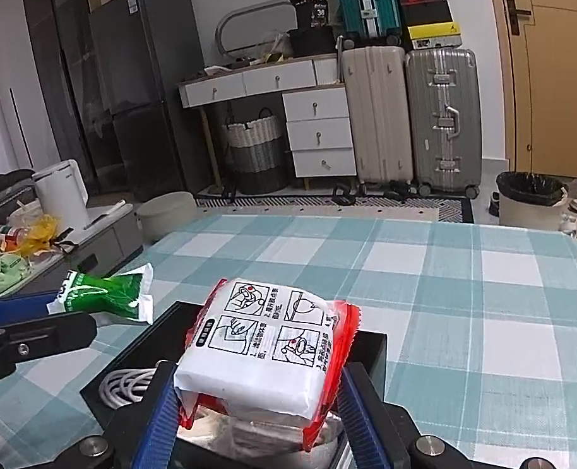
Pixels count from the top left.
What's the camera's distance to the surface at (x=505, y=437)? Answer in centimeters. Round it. Approximately 22 centimeters.
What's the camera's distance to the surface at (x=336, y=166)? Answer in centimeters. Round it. Approximately 204 centimeters.
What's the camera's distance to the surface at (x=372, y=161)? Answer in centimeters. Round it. Approximately 194 centimeters.
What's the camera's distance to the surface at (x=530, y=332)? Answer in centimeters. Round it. Approximately 31 centimeters.
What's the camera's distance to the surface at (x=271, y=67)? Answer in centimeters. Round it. Approximately 191 centimeters.
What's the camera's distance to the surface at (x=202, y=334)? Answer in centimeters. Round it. Approximately 12 centimeters.
